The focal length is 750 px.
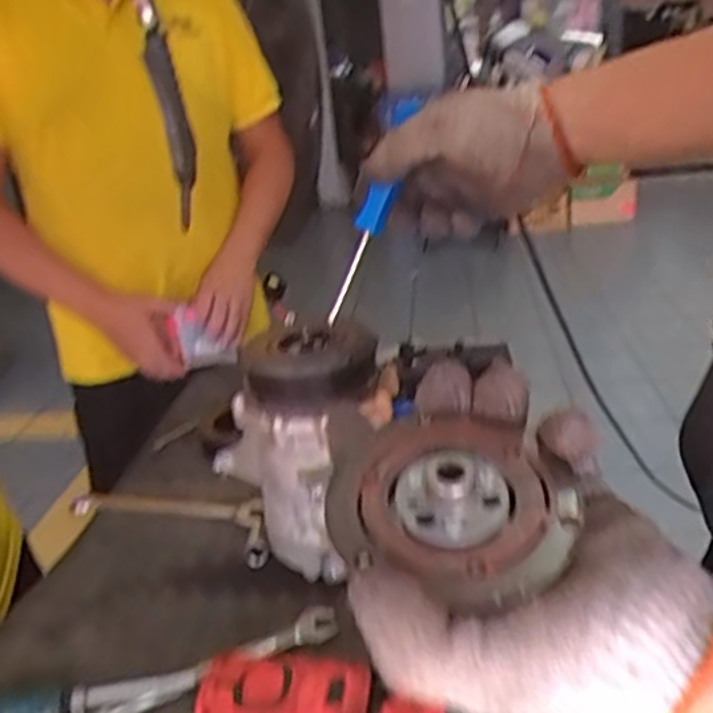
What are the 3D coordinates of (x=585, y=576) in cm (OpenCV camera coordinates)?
(8.3, 8.0, 27.0)

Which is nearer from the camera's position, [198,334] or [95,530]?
[95,530]

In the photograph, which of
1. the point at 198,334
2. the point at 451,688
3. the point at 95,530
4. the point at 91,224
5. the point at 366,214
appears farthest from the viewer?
the point at 198,334

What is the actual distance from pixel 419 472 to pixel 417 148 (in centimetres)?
27.5

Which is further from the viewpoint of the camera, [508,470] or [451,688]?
[508,470]

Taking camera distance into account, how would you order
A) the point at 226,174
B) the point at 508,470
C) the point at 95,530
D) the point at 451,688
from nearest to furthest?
the point at 451,688
the point at 508,470
the point at 95,530
the point at 226,174

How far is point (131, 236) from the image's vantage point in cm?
103.7

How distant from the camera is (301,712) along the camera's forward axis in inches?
18.71

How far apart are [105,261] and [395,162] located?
600mm

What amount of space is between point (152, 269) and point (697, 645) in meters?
0.95

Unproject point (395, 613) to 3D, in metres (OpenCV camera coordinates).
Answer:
(0.013, 0.087, 0.251)

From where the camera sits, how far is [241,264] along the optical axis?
1152 mm

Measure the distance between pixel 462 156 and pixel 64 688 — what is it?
463mm

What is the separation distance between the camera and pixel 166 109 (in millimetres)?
776

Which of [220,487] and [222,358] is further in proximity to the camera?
[222,358]

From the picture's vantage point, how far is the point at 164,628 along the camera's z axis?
59.3 centimetres

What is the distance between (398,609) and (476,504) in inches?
2.48

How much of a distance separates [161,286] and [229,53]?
402mm

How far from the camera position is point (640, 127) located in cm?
52.2

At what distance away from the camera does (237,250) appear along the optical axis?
1.16 meters

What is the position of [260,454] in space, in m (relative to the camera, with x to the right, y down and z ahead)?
(-0.080, 0.081, 0.616)

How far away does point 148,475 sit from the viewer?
0.84 metres

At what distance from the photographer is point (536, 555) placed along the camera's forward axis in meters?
0.28
